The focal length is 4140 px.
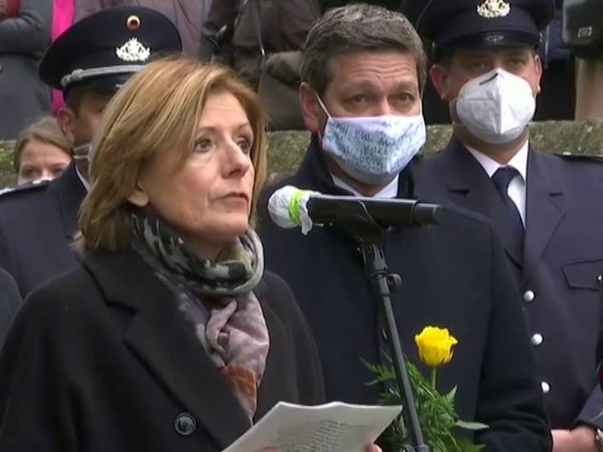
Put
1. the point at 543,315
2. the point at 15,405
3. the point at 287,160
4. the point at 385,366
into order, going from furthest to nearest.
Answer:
1. the point at 287,160
2. the point at 543,315
3. the point at 385,366
4. the point at 15,405

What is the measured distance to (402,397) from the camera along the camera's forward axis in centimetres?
815

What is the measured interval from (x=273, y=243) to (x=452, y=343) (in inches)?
56.0

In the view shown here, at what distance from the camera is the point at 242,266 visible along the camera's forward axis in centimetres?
856

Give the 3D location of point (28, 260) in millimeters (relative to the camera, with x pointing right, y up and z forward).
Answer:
(-803, -101, 12178)

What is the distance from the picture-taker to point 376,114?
11.0m

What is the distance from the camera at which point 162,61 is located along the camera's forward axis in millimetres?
8773

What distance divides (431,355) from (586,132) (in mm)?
6714

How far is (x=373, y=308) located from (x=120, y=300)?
6.76ft

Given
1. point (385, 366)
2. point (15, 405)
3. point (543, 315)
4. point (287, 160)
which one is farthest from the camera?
point (287, 160)

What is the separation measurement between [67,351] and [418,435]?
0.73 meters

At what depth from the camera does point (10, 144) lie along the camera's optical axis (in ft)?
58.7

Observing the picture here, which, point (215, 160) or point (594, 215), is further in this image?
point (594, 215)

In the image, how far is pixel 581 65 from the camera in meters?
16.4

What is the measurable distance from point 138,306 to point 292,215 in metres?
0.41

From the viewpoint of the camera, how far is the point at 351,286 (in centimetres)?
1047

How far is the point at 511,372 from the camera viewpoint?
10.3 meters

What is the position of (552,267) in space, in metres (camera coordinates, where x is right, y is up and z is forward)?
(0.73, -0.12, 12.03)

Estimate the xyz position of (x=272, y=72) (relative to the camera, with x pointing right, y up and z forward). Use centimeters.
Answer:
(-12, 64, 1720)

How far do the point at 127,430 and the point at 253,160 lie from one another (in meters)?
0.96

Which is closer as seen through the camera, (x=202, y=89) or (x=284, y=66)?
(x=202, y=89)

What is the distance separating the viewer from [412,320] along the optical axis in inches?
410
